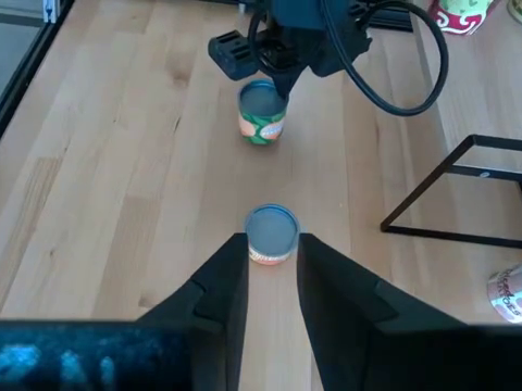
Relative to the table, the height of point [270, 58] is 15.1 cm.
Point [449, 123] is 14.7 cm above the table.
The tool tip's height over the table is 29.0 cm.
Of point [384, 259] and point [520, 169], point [520, 169] is higher.
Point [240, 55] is 16.1 cm above the table.
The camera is 39.4 cm above the table.
